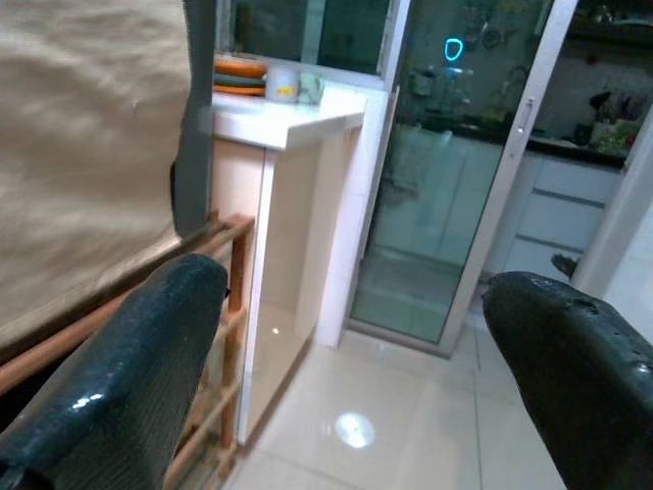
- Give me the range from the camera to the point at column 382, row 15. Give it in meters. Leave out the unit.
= 1.087
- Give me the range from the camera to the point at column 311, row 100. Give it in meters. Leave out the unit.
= 1.026
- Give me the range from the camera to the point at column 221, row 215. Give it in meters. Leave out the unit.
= 0.727
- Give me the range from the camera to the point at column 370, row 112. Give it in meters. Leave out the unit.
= 1.098
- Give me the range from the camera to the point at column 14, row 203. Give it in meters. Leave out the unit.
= 0.296
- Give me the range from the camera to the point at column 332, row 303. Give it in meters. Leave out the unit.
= 1.311
